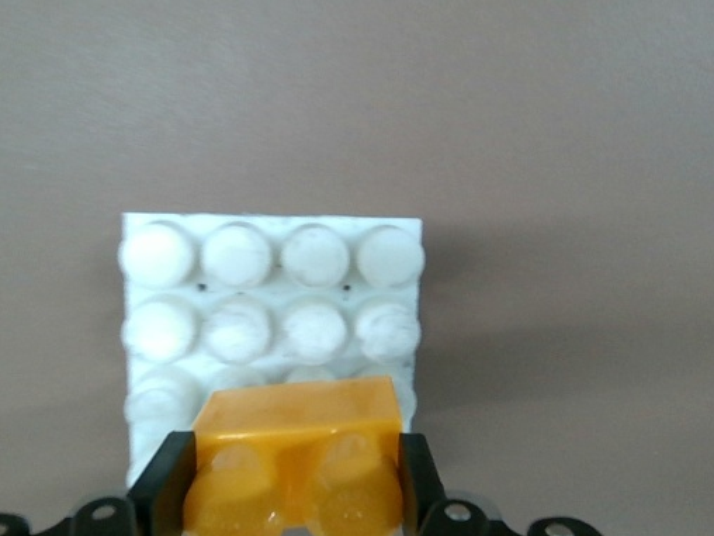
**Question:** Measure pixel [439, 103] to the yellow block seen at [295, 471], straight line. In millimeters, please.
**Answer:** 165 mm

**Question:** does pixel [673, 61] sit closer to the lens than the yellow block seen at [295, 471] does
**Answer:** no

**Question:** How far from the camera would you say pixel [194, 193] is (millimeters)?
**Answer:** 232 mm

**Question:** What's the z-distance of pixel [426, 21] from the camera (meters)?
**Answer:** 0.232 m

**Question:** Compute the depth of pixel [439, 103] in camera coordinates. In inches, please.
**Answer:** 9.4 in

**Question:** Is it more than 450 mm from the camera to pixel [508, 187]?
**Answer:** no

